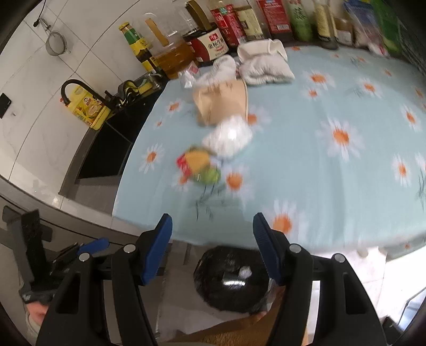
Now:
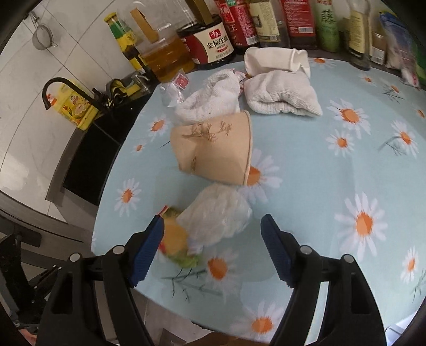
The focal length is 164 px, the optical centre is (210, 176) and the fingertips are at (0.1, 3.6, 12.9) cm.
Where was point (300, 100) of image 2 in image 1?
[277, 70]
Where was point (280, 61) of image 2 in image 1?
[261, 49]
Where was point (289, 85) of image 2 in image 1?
[269, 61]
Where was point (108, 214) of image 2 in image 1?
[132, 175]
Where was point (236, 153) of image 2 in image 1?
[237, 99]
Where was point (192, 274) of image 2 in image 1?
[213, 193]
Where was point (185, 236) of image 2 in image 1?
[206, 156]
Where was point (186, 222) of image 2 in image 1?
[206, 146]
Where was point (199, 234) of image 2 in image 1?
[218, 147]
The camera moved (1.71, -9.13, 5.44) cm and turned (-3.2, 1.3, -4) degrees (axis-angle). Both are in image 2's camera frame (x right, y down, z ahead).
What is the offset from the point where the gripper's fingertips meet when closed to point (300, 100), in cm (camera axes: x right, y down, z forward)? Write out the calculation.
Match in image 1: (277, 70)
Lens distortion: too large to triangulate
Depth by eye ≈ 14.4 cm
Right of the camera ≈ 9.7 cm
Down from the camera ≈ -8.3 cm
Offset = (right, down, depth) − fingertips = (9.7, -8.3, 14.4) − (0.1, 3.6, 12.9) = (9.6, -11.9, 1.5) cm
Is that point where the fingertips would close? no
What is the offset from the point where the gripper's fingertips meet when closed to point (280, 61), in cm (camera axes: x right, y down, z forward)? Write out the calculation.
Match in image 1: (261, 49)
Lens distortion: too large to triangulate
Depth by eye ≈ 14.6 cm
Right of the camera ≈ 8.3 cm
Down from the camera ≈ -13.7 cm
Offset = (right, down, depth) − fingertips = (8.3, -13.7, 14.6) − (0.1, 3.6, 12.9) = (8.2, -17.3, 1.7) cm
Is that point where the fingertips would close? no
